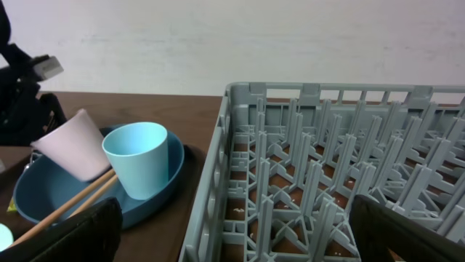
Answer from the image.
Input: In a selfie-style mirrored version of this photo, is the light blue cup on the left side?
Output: no
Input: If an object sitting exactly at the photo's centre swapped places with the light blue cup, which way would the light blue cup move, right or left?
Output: right
